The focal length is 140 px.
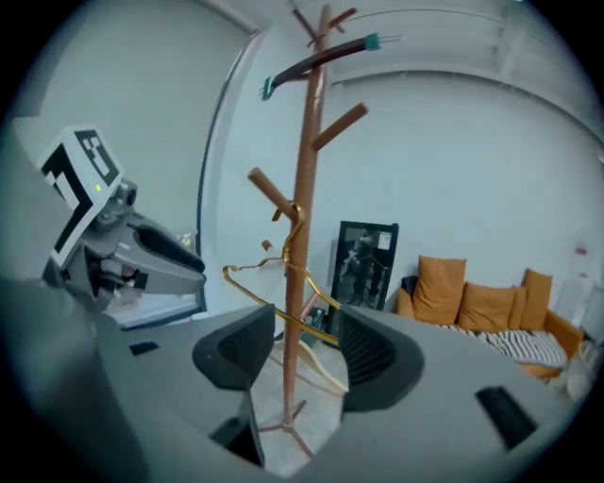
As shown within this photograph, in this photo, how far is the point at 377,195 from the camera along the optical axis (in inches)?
45.50

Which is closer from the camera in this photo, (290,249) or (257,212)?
(290,249)

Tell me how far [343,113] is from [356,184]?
0.872 metres

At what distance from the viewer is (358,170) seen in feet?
4.057

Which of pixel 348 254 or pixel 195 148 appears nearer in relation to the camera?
pixel 195 148

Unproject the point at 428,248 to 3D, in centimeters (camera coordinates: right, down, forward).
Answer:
(99.3, 8.5, 93.2)

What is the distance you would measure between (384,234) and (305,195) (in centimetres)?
78.6

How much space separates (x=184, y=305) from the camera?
2.404 feet

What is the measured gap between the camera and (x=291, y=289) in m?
0.238

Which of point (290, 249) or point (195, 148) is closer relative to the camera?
point (290, 249)

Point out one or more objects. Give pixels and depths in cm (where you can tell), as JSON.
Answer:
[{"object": "hanger", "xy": [255, 296]}, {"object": "pole", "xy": [304, 190], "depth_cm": 21.2}]

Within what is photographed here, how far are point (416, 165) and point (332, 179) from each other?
79.2 cm

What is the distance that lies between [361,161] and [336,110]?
752 mm

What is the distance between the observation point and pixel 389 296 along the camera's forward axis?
1103mm

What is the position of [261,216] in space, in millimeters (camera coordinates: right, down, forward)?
(-252, -126, 805)

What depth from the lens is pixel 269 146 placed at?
2.484 ft

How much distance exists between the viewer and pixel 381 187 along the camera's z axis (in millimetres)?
1129

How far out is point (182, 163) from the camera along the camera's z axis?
553mm
